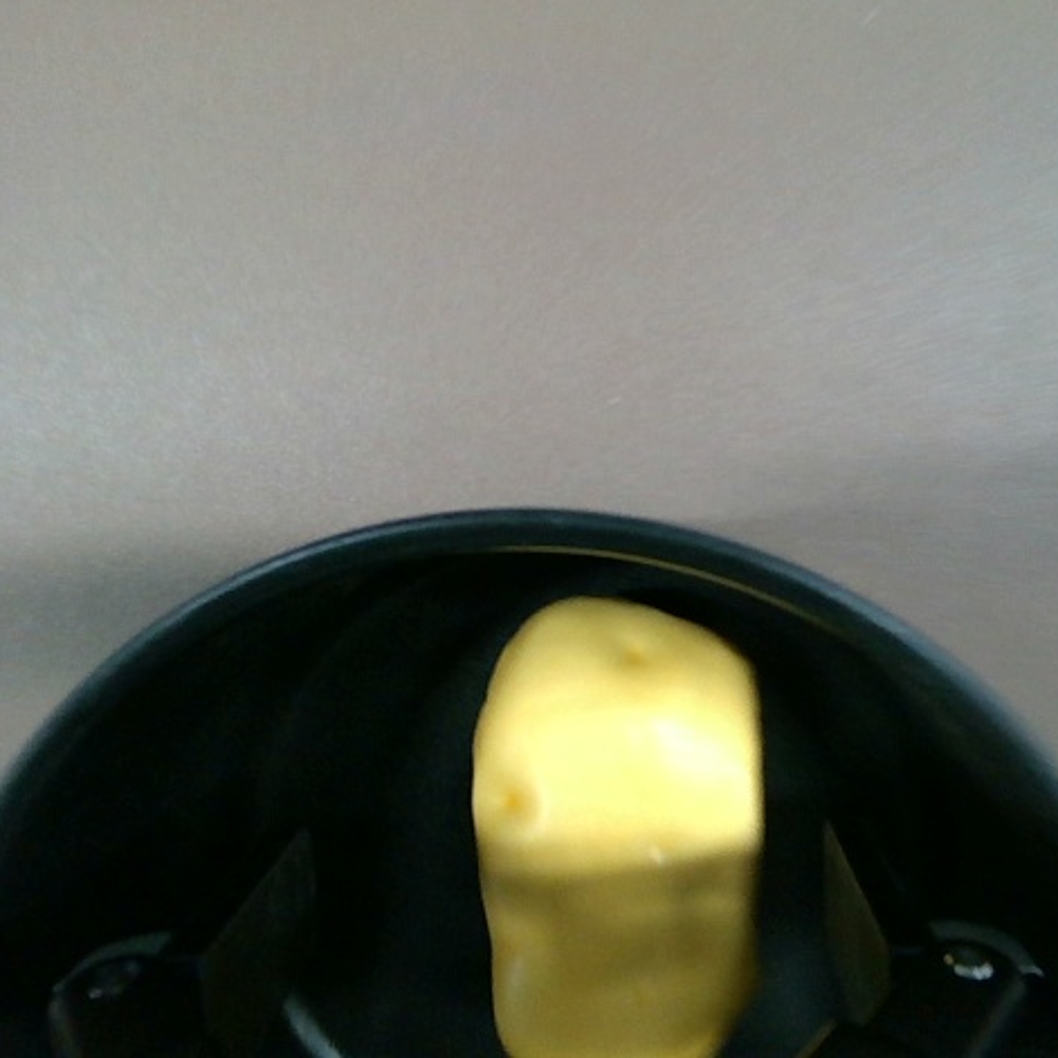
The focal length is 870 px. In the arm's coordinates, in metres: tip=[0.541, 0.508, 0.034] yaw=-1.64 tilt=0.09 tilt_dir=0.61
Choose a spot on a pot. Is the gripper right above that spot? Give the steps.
Pot: at (198, 657)
Spot straight below the gripper: (570, 838)
Gap right in the image ≈ -0.069 m
Gap up in the image ≈ 0.036 m
Image right, in the arm's axes = (cos(yaw), sin(yaw)) = (cos(-1.64), sin(-1.64)) = (-0.069, -0.998)
Image up, in the arm's axes = (-sin(yaw), cos(yaw)) = (0.998, -0.069)
Move = gap right × image right + gap up × image up = -0.069 × (-0.069, -0.998) + 0.036 × (0.998, -0.069) = (0.041, 0.066) m
New position = tip + move = (0.541, 0.508) + (0.041, 0.066) = (0.582, 0.574) m
Length of the move = √(0.041² + 0.066²) = 0.078 m
Lined up (within 0.02 m)? 0.078 ≥ 0.02, so no
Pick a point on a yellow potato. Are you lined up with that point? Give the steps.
Yellow potato: at (618, 823)
Spot straight below the gripper: (570, 838)
Gap right in the image ≈ 0.010 m
Gap up in the image ≈ 0.011 m
Image right, in the arm's axes = (cos(yaw), sin(yaw)) = (cos(-1.64), sin(-1.64)) = (-0.069, -0.998)
Image up, in the arm's axes = (-sin(yaw), cos(yaw)) = (0.998, -0.069)
Move = gap right × image right + gap up × image up = 0.010 × (-0.069, -0.998) + 0.011 × (0.998, -0.069) = (0.010, -0.011) m
New position = tip + move = (0.541, 0.508) + (0.010, -0.011) = (0.551, 0.497) m
Length of the move = √(0.010² + (-0.011)²) = 0.015 m
Lined up (within 0.02 m)? 0.015 < 0.02, so yes
